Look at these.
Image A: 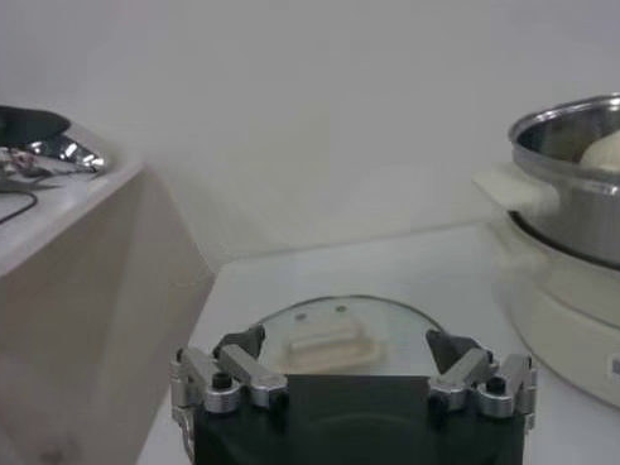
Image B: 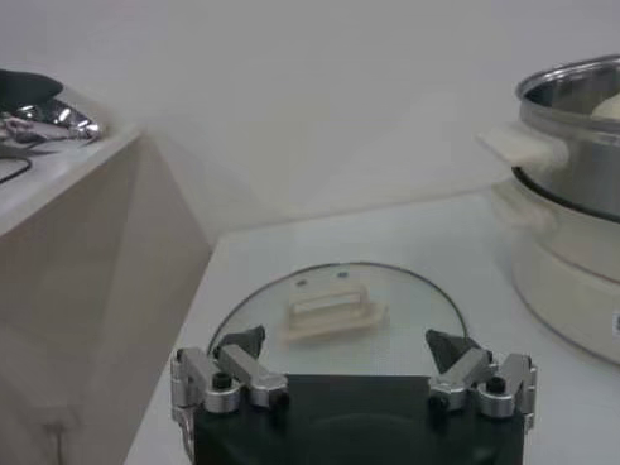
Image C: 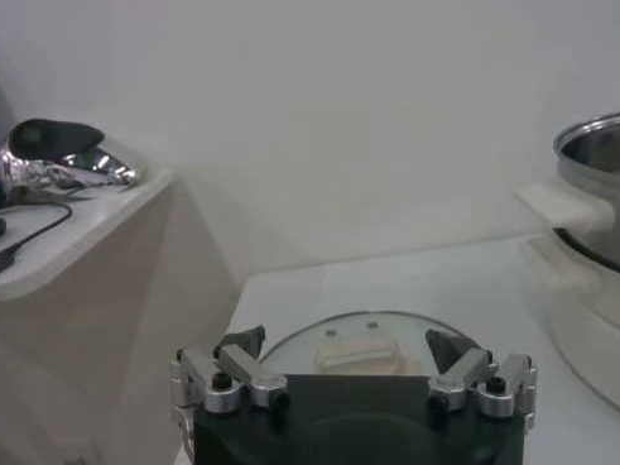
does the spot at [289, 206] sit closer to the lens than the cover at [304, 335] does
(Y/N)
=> N.
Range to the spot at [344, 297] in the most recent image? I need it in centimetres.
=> 60.8
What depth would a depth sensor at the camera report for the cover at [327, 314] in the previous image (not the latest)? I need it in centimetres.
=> 44.0
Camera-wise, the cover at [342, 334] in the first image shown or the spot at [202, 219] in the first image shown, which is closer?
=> cover at [342, 334] in the first image shown
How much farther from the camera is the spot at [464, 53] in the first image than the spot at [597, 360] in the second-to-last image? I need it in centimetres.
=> 22.7
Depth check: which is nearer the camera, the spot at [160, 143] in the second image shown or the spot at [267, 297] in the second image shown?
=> spot at [267, 297] in the second image shown
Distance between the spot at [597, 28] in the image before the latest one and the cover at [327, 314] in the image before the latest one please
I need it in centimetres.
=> 56.3
